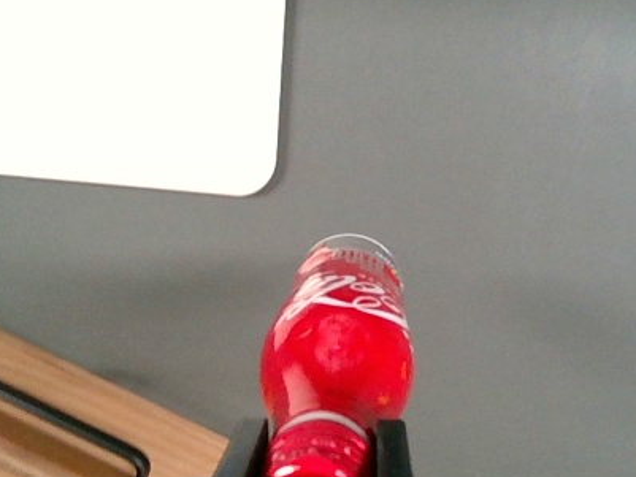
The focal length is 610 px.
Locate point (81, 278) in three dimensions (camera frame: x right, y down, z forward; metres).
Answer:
(-0.227, 0.038, 0.602)

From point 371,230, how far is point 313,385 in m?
0.397

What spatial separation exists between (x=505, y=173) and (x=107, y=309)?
400 mm

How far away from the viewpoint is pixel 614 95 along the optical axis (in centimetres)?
52.0

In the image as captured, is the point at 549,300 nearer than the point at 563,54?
No

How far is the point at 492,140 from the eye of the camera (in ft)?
1.763

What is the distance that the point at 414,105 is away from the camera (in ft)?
1.766

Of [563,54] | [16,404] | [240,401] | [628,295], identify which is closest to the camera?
[16,404]

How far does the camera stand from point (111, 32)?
55.1 cm

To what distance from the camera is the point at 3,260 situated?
606mm

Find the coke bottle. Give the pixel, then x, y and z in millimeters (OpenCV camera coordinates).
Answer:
(332, 357), at (4, 34, 177)

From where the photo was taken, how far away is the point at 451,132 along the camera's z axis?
0.540m

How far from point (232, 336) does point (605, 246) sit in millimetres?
360

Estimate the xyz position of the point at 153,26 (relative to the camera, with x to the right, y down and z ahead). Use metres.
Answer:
(-0.144, -0.187, 0.547)

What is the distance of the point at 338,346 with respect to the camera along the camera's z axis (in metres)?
0.179

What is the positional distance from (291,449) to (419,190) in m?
0.437

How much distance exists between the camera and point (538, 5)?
1.680 feet

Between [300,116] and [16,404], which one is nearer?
[16,404]
